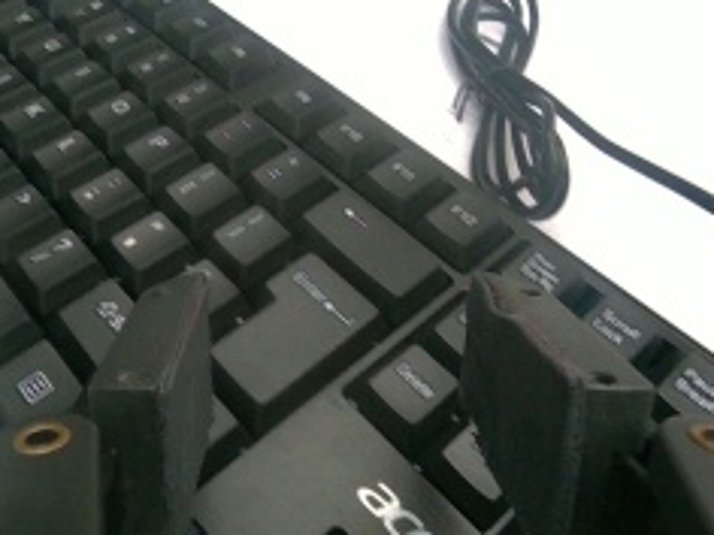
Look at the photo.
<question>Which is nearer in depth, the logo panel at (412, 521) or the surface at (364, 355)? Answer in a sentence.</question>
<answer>Comparing the logo panel at (412, 521) with the surface at (364, 355), the nearer to the camera is the logo panel at (412, 521).</answer>
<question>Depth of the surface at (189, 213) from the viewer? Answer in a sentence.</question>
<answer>The depth of the surface at (189, 213) is 152mm.</answer>
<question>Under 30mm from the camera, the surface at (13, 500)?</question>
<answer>no</answer>
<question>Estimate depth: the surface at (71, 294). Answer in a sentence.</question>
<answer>In this image, the depth of the surface at (71, 294) is roughly 140mm.</answer>
